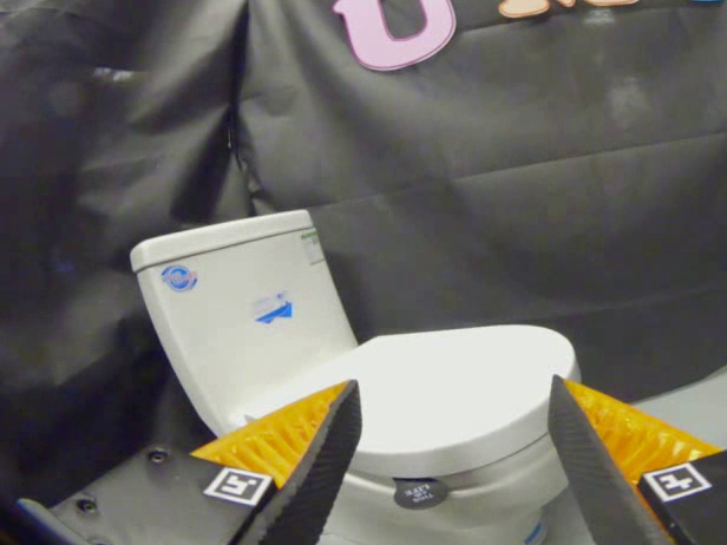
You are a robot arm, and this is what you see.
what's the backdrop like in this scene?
it's a creased black sheet hung up like a wall, with some colourful cutout shapes near the top.
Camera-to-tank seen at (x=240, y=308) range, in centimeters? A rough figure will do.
Approximately 61 centimetres
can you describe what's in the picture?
a gripper with two dark and orange fingers is facing a white toilet with its lid closed, in front of a black sheet.
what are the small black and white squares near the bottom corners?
they're printed square markers, like fiducial tags, stuck on the gripper.
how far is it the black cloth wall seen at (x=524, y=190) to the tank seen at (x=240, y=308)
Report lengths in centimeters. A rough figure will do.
Approximately 59 centimetres
